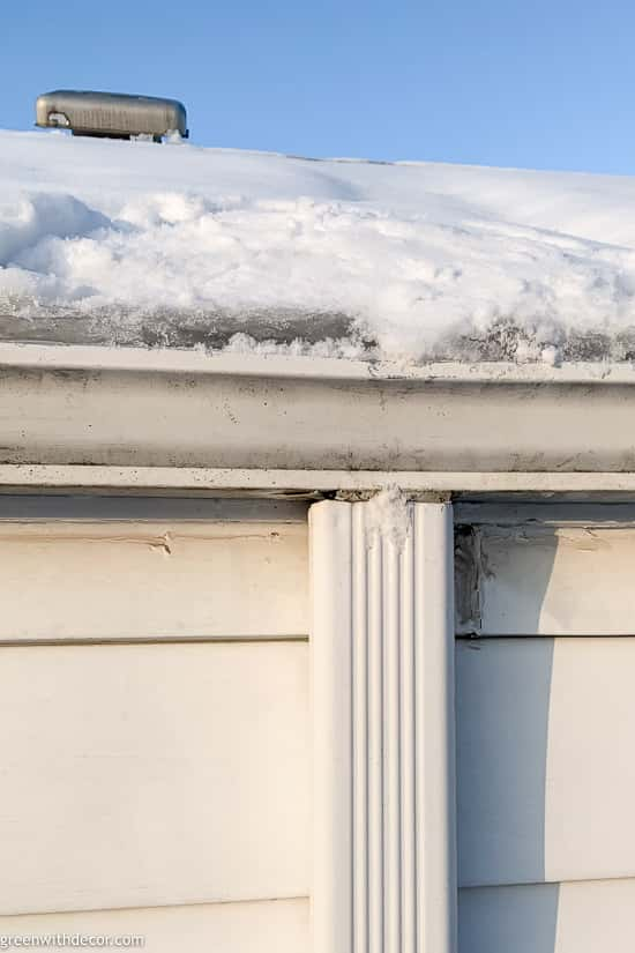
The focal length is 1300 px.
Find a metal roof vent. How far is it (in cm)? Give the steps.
Location: (111, 114)
Opposite edges: (36, 109), (186, 120)
Apparent size = sqrt((186 - 36)**2 + (120 - 109)**2) = 150 px
Real size ~ 41.0 cm
Depth = focal length * real size / apparent size = 1300 * 41.0 / 150 = 355.3 cm
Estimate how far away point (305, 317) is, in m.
1.46
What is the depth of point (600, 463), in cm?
148.2
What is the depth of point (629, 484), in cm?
149.1
